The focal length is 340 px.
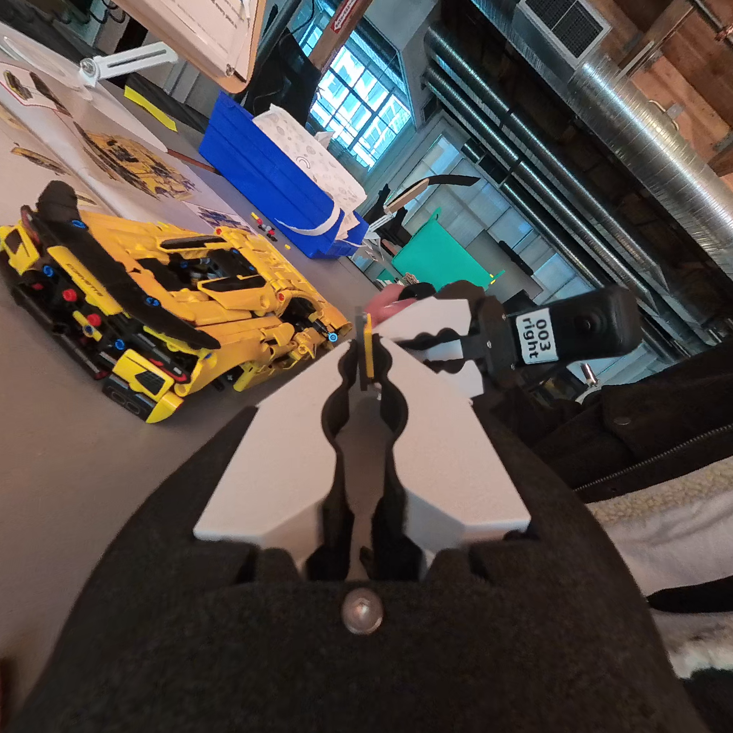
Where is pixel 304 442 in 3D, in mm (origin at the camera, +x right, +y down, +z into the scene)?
(-15, 18, 83)

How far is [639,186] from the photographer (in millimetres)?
4189

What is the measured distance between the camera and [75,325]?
0.568 ft

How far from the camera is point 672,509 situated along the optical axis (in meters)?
0.27

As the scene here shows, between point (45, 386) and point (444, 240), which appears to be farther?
point (444, 240)

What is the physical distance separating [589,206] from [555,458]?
227.86 inches

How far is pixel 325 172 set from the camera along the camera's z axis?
0.70 metres

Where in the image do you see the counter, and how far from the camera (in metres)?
[49,472], 0.131 metres

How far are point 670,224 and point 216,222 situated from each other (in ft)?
18.45

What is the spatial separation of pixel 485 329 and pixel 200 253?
7.65 inches

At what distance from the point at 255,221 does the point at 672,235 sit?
569.0cm

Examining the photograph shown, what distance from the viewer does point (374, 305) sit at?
10.00 inches

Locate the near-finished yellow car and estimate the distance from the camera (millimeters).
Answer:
[147,304], 152 millimeters

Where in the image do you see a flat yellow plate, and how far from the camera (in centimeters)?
(367,353), 13.8 centimeters

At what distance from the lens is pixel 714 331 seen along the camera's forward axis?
14.464 feet

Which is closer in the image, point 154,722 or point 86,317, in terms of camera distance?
point 154,722

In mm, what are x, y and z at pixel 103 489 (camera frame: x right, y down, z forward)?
(-106, 50, 139)

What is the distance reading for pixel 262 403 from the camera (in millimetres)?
96

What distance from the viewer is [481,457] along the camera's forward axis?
7.9 centimetres
